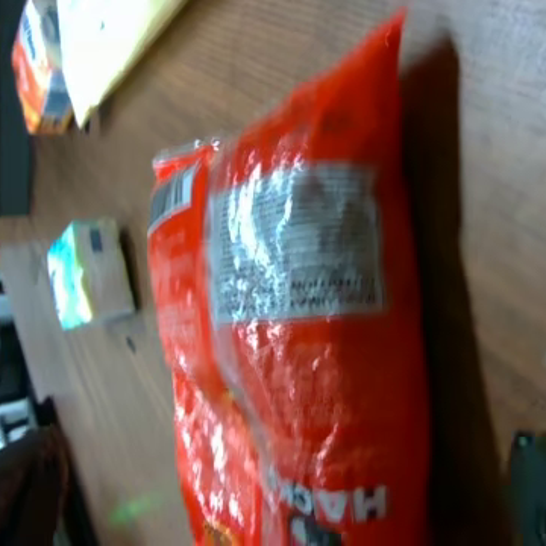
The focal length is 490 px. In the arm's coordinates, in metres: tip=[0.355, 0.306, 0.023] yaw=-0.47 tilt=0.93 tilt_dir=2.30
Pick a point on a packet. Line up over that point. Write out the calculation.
Packet: pixel (308, 334)
Where the gripper would land: (306, 444)
Offset right in the picture ≈ -0.002 m
Offset up in the picture ≈ 0.021 m
Picture right, in the arm's axes = (cos(yaw), sin(yaw)) = (cos(-0.47), sin(-0.47)) = (0.892, -0.453)
Picture up, in the arm's axes = (-sin(yaw), cos(yaw)) = (0.453, 0.892)
Move = offset right × picture right + offset up × picture up = -0.002 × (0.892, -0.453) + 0.021 × (0.453, 0.892) = (0.008, 0.020) m
New position = tip + move = (0.355, 0.306) + (0.008, 0.020) = (0.363, 0.326) m
Length of the move = √(0.008² + 0.020²) = 0.022 m
Lined up before the move (within 0.02 m)? 0.022 ≥ 0.02, so no
